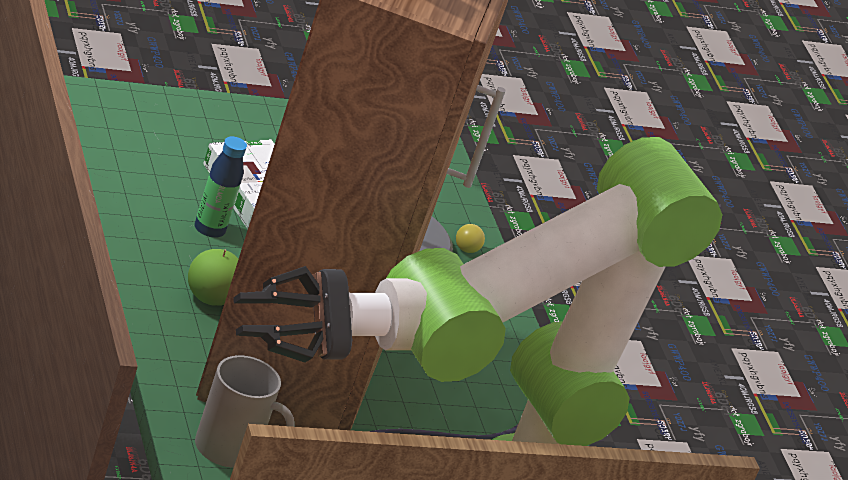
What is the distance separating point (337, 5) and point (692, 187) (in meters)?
0.46

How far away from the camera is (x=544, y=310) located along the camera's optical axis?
542.8 centimetres

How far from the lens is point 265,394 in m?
3.69

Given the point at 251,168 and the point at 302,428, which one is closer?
the point at 302,428

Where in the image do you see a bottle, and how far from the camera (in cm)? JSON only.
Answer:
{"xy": [221, 189], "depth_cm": 401.2}

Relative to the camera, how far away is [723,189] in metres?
5.94

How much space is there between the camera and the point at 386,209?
357.0cm

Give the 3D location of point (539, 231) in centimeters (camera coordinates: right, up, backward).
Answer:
(13.3, 1.0, -351.4)

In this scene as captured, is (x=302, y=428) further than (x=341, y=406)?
No

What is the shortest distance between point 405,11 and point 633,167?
33.5 cm

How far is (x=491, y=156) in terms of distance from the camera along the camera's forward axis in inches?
228.05

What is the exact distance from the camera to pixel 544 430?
12.185 ft

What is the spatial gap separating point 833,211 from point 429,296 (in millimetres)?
2666

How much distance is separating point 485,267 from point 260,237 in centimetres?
30.2

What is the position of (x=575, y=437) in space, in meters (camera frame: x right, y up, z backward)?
(0.183, -0.239, -3.695)

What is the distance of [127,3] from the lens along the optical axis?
586.3 centimetres

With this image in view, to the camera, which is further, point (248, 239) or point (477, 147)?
point (477, 147)

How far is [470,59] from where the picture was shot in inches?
135.97
